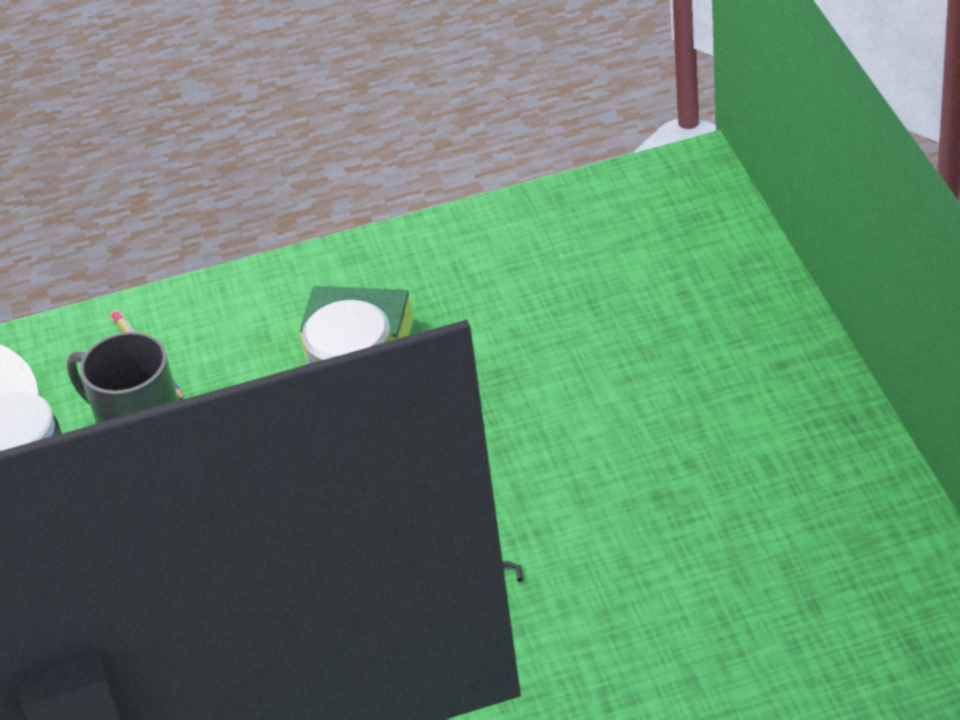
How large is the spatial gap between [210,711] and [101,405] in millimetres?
446

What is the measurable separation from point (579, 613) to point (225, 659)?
0.39 m

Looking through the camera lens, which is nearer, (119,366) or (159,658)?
(159,658)

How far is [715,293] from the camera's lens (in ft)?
6.78

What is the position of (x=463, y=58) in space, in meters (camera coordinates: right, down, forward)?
(-0.028, -0.512, 3.875)

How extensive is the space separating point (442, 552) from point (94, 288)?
6.973ft

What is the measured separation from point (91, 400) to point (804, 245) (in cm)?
65.1

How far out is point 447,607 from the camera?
1.55 metres

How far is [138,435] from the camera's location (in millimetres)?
1362

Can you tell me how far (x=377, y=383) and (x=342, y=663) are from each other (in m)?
0.26

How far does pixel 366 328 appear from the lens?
6.289 ft

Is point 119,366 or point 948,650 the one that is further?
point 119,366

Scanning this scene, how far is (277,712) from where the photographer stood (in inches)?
61.94

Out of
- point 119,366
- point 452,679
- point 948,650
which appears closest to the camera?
point 452,679

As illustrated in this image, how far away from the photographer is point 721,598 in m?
1.82

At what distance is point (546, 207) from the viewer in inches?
85.56

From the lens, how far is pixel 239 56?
12.926 feet

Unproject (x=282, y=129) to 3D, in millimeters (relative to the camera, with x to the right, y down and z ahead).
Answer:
(-327, -382, 3784)

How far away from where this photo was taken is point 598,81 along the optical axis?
12.450ft

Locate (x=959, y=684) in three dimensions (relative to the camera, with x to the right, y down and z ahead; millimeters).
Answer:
(364, 247, 1735)

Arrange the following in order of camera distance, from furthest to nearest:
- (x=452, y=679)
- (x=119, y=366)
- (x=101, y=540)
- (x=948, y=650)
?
(x=119, y=366) > (x=948, y=650) > (x=452, y=679) > (x=101, y=540)

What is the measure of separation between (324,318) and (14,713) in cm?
54.0

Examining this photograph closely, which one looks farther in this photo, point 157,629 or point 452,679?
point 452,679
